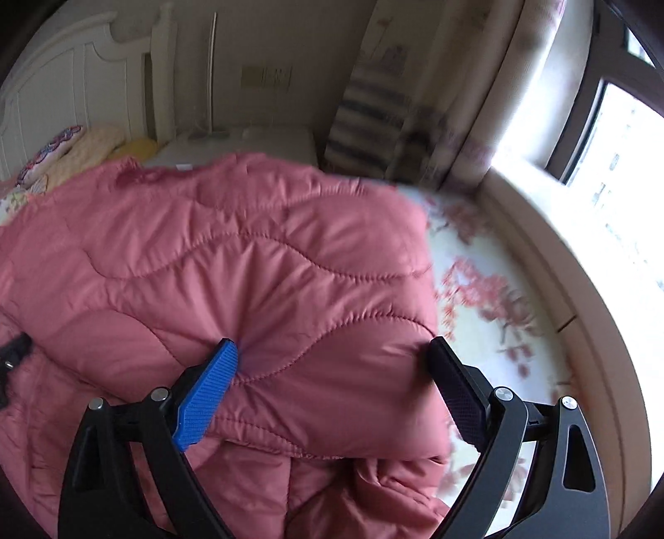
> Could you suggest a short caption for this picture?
Robot grippers at work in a bedroom
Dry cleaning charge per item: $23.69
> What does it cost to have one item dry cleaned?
Dry cleaning one item costs $23.69.
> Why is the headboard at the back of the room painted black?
It isn't black; it's white.
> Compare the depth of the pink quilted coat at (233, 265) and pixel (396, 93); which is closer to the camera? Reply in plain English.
Closer: the pink quilted coat at (233, 265)
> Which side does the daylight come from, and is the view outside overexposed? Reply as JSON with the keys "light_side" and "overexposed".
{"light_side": "right", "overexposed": true}
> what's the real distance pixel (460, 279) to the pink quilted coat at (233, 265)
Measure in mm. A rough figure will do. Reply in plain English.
About 190 mm apart.
